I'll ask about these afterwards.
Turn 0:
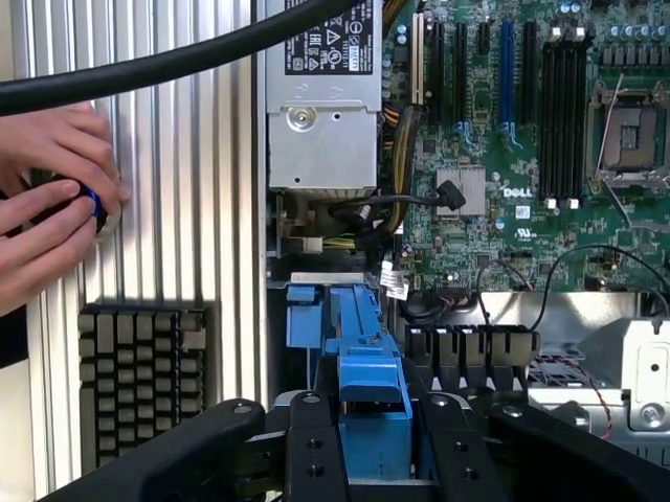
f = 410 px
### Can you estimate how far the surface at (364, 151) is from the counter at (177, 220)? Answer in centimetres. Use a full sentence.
The estimated distance from the surface at (364, 151) to the counter at (177, 220) is 25.2 centimetres.

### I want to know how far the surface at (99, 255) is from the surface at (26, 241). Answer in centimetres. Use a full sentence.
Measured point to point, the surface at (99, 255) and the surface at (26, 241) are 11.7 centimetres apart.

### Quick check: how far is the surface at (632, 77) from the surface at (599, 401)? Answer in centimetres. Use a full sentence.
The Euclidean distance from the surface at (632, 77) to the surface at (599, 401) measures 28.9 centimetres.

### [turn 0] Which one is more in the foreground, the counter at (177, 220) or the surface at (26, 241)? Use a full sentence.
Between the counter at (177, 220) and the surface at (26, 241), the one that comes first in depth is the surface at (26, 241).

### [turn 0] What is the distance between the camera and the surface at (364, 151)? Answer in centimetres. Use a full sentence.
Judging by eye, the surface at (364, 151) is 23.8 centimetres from the camera.

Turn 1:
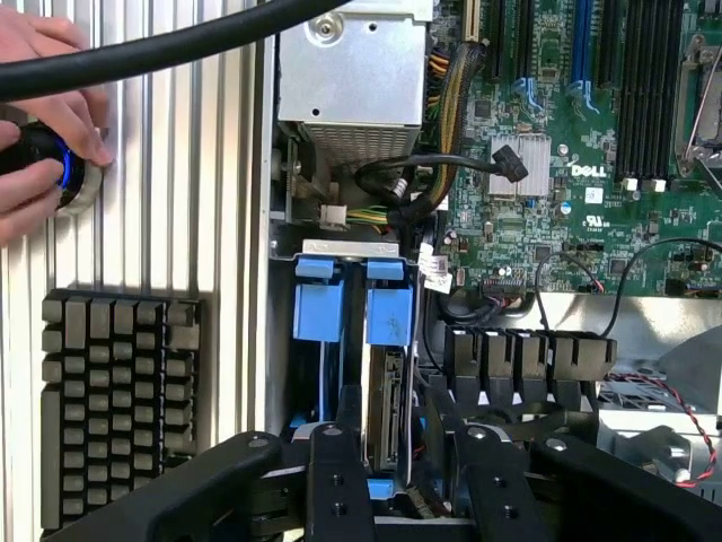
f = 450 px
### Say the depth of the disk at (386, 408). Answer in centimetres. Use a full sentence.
The camera is separated from the disk at (386, 408) by 21.6 centimetres.

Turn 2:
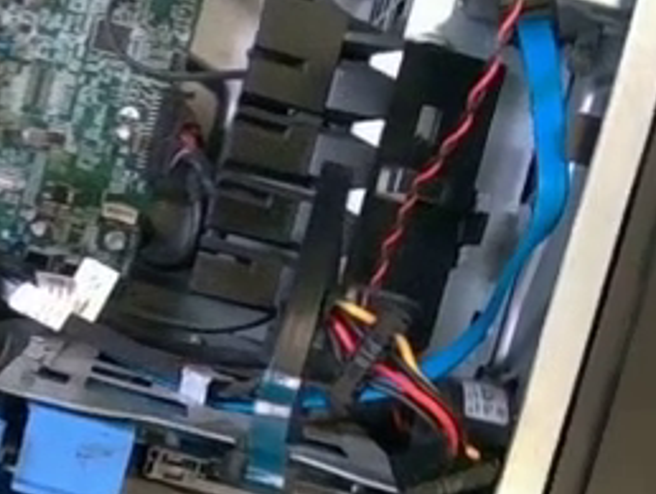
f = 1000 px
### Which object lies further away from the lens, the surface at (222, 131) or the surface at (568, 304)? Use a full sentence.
When the surface at (222, 131) and the surface at (568, 304) are compared by camera distance, the farther is the surface at (222, 131).

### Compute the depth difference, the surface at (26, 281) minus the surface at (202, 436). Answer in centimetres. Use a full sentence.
The offset in depth of the surface at (26, 281) relative to the surface at (202, 436) is 6.4 centimetres.

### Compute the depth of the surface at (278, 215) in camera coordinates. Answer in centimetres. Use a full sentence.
The camera is separated from the surface at (278, 215) by 30.5 centimetres.

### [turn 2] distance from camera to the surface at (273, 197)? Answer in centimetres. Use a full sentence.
The surface at (273, 197) has a depth from the camera of 30.5 centimetres.

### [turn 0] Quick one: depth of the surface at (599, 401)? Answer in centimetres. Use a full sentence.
The distance from the camera to the surface at (599, 401) is 31.1 centimetres.

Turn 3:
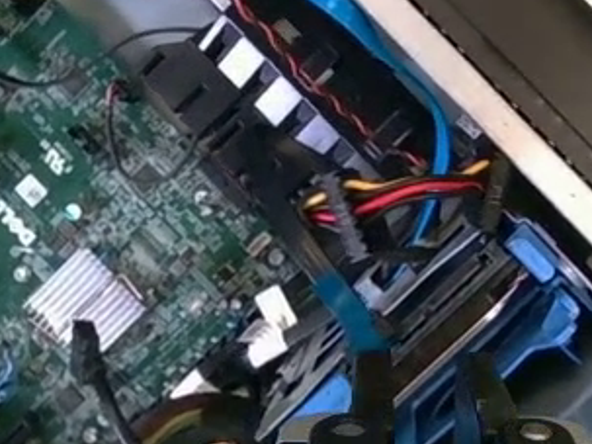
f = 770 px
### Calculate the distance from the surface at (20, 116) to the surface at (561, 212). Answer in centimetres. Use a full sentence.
As the crow flies, the surface at (20, 116) to the surface at (561, 212) is 28.4 centimetres.

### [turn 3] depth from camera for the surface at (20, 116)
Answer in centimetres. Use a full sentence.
Looking through the camera, the surface at (20, 116) is about 39.5 centimetres away.

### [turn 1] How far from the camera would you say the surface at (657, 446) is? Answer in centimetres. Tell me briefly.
The depth at the surface at (657, 446) is 22.1 centimetres.

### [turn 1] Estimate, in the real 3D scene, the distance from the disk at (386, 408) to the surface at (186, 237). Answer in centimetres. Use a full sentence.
The estimated distance from the surface at (186, 237) to the disk at (386, 408) is 23.8 centimetres.

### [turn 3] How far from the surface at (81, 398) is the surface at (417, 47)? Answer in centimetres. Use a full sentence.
Between the surface at (417, 47) and the surface at (81, 398), the distance is 27.8 centimetres.

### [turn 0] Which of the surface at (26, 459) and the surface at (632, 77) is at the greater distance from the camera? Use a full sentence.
Of the surface at (26, 459) and the surface at (632, 77), the camera is farther from the surface at (26, 459).

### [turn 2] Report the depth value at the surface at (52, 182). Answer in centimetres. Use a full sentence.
The estimated depth of the surface at (52, 182) from the camera is 36.9 centimetres.

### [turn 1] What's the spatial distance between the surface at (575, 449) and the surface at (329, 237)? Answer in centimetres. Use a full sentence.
The surface at (329, 237) lies at a distance from the surface at (575, 449) of about 19.3 centimetres.

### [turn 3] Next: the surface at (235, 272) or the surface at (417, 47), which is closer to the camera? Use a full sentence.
From the camera's viewpoint, the closer of the surface at (235, 272) and the surface at (417, 47) is the surface at (417, 47).

